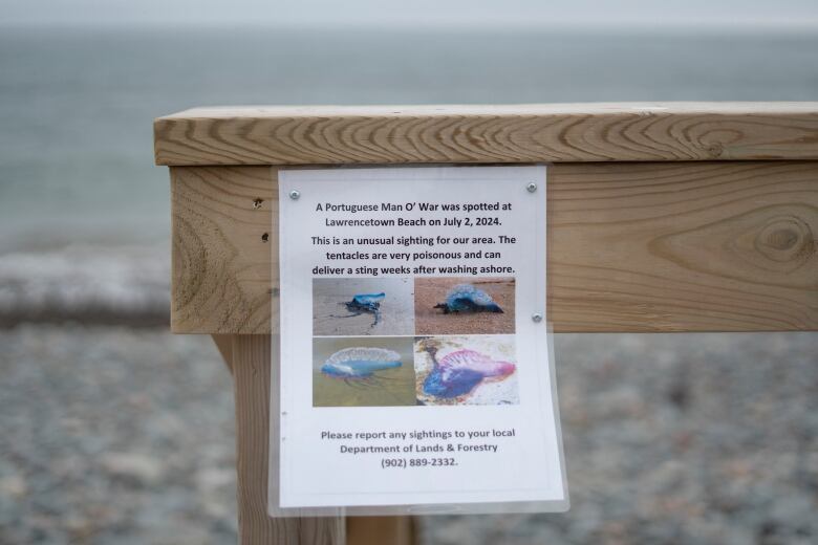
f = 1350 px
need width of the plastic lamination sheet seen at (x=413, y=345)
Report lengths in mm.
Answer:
Approx. 227 mm
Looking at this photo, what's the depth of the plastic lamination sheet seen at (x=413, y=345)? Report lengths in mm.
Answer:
Approx. 1131 mm
